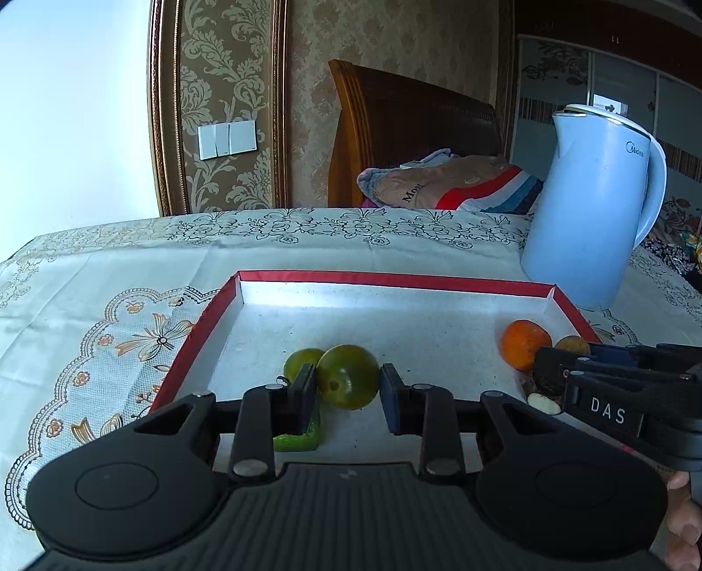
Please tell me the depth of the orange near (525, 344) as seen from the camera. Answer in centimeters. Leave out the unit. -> 22.2
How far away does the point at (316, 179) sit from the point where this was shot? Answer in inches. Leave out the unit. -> 45.1
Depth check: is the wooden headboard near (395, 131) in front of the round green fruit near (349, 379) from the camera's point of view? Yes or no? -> No.
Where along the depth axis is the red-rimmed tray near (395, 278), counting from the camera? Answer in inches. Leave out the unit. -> 11.5
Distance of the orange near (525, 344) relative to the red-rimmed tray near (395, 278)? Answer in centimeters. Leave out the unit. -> 12.7
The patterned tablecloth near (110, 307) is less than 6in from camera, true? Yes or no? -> No.
